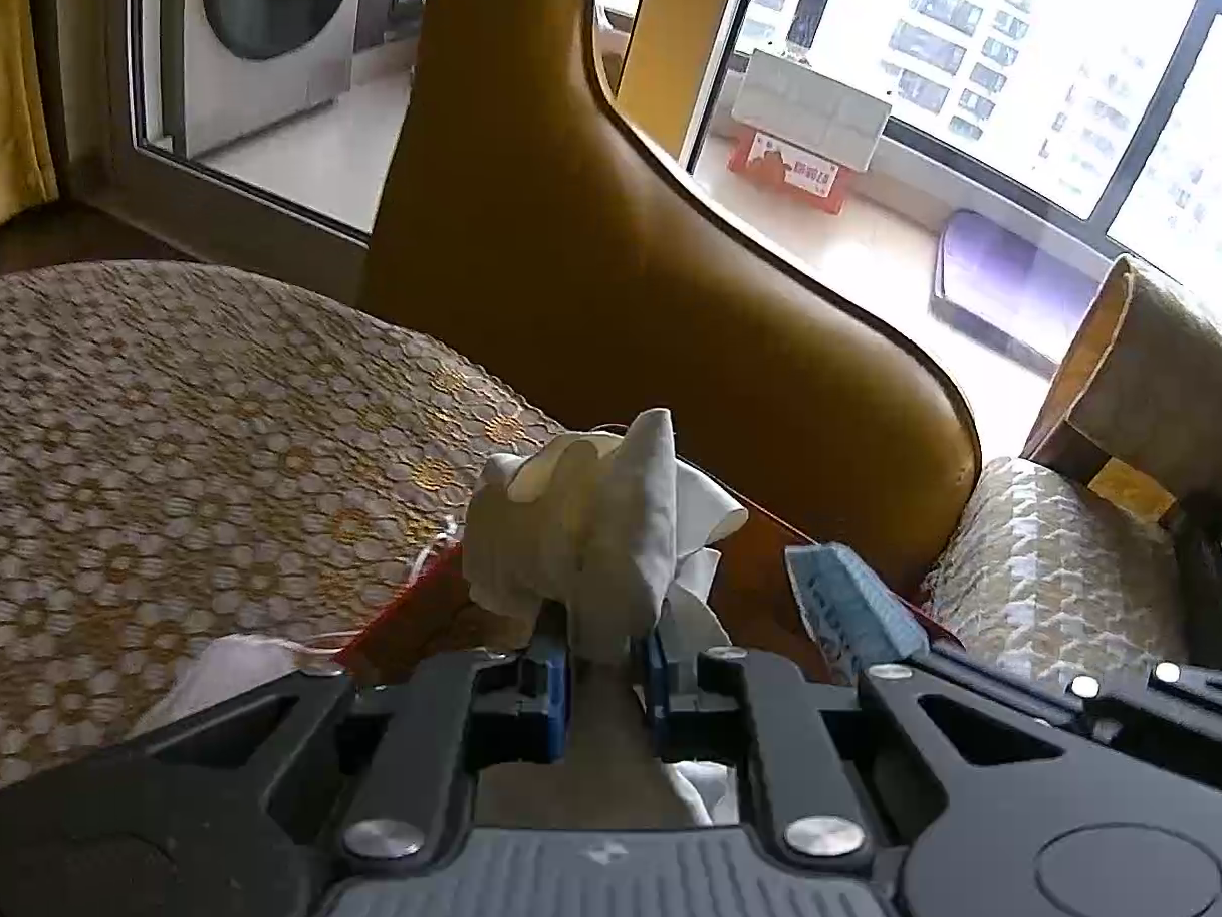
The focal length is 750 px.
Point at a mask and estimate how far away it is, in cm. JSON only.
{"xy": [854, 598], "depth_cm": 16.7}
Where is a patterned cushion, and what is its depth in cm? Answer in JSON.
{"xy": [1055, 572], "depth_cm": 45.9}
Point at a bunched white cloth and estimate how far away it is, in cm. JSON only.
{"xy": [603, 522], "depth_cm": 11.6}
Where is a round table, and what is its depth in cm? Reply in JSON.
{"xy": [61, 452], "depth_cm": 28.6}
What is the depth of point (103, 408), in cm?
31.1
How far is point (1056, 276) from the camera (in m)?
1.931
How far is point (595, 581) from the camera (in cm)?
11.3
